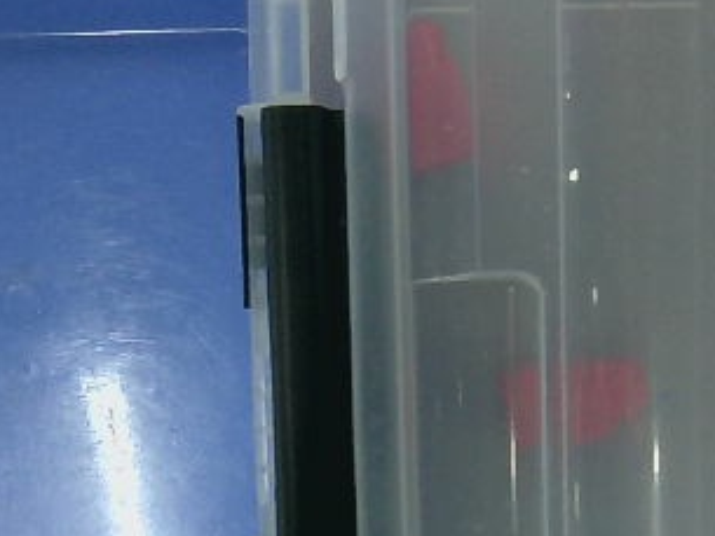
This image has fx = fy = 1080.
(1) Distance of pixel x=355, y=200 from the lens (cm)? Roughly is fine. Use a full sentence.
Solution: The distance between the lens and pixel x=355, y=200 is 30 cm.
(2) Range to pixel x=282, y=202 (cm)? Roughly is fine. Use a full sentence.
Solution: The distance from the camera to pixel x=282, y=202 is 29 cm.
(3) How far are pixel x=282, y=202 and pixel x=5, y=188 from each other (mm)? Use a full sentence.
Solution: The real-world distance between pixel x=282, y=202 and pixel x=5, y=188 is approximately 214 mm.
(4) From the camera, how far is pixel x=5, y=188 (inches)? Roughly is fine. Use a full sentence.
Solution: In this image, the depth of pixel x=5, y=188 is roughly 18 in.
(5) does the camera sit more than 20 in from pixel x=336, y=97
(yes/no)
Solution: no
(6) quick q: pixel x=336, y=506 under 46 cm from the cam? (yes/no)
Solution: yes
